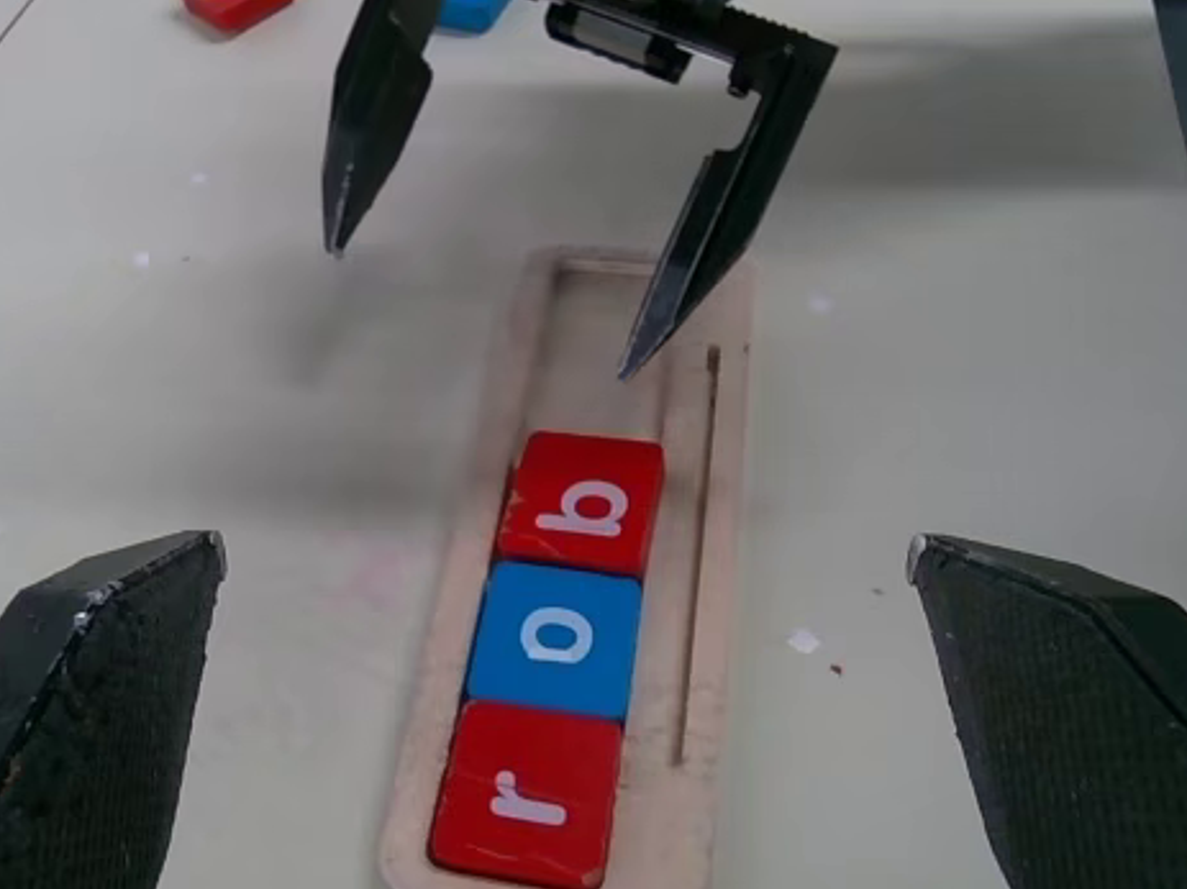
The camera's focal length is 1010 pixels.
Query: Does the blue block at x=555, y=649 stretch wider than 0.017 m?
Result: yes
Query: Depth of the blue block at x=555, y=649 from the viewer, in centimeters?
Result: 19.6 cm
